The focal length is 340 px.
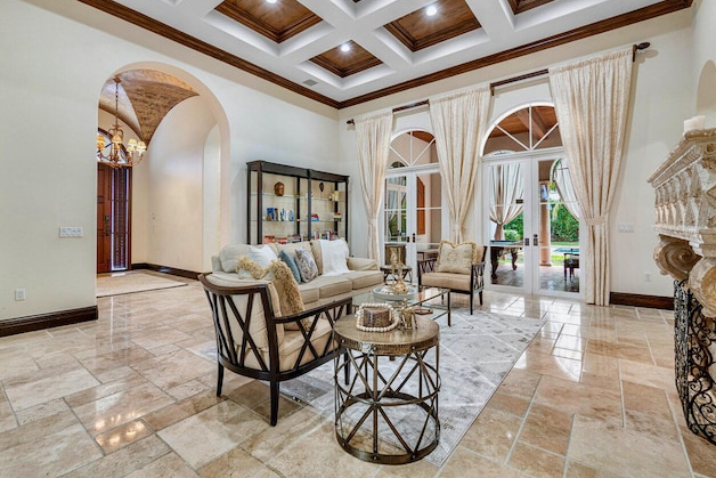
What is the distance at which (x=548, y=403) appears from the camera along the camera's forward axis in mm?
2224

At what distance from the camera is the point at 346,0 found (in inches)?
173

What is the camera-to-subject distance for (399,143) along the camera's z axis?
23.2 feet

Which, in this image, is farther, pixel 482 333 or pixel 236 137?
pixel 236 137

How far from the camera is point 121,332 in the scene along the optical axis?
12.1ft

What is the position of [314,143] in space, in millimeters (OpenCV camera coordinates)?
(-911, -1981, 7103)

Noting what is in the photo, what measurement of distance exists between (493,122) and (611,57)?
169 cm

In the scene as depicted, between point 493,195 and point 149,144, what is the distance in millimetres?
8474

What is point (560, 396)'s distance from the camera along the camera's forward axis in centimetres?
231

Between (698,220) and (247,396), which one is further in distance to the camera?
(247,396)

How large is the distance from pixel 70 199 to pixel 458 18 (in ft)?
18.4

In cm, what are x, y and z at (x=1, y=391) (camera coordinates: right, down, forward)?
(-247, 106, 237)

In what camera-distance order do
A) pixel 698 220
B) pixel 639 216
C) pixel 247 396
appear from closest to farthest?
pixel 698 220 → pixel 247 396 → pixel 639 216

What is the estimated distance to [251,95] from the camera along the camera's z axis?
5.94 m

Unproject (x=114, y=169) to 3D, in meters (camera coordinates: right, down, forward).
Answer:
(-6.12, -1.75, 8.60)

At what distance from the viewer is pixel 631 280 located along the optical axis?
4.77 meters

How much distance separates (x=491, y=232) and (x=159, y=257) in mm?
7658

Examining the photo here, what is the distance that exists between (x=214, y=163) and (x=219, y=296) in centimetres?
613

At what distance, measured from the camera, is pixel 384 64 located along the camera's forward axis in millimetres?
6109

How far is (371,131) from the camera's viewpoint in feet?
23.3

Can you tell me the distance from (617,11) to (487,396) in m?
5.19

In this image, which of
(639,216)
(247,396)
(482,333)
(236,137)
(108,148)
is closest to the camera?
(247,396)
